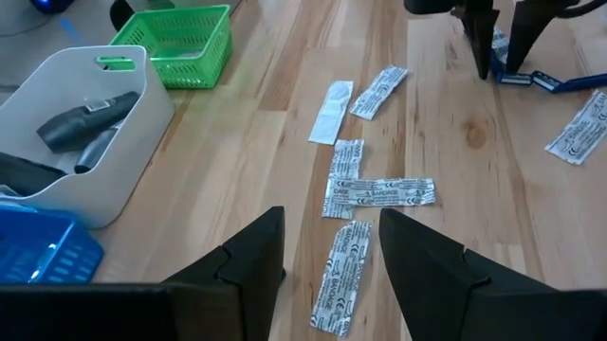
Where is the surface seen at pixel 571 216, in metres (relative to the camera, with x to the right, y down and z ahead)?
(0.210, 0.034, 0.240)

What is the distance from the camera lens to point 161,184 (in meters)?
0.329

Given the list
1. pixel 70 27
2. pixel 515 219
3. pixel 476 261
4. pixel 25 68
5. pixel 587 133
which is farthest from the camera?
pixel 70 27

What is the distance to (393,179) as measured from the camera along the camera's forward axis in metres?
0.285

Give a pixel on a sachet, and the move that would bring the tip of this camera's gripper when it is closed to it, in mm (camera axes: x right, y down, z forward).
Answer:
(343, 276), offset (20, 61, 130)

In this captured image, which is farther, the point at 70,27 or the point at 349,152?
the point at 70,27

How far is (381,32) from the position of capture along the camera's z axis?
410 millimetres

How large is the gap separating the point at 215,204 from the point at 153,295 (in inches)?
10.99

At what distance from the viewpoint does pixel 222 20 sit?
390mm

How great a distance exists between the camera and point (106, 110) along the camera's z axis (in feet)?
1.194

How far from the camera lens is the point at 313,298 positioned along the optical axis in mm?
240

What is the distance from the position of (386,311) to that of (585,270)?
5.70 inches

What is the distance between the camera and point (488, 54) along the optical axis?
316mm

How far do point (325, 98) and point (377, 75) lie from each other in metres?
0.071

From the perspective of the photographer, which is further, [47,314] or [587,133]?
[587,133]

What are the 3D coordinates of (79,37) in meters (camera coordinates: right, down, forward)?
(-1.852, -1.113, 2.486)

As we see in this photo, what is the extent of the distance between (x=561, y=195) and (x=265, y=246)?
28.1 cm

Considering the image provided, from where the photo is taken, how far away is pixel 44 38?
8.430 feet
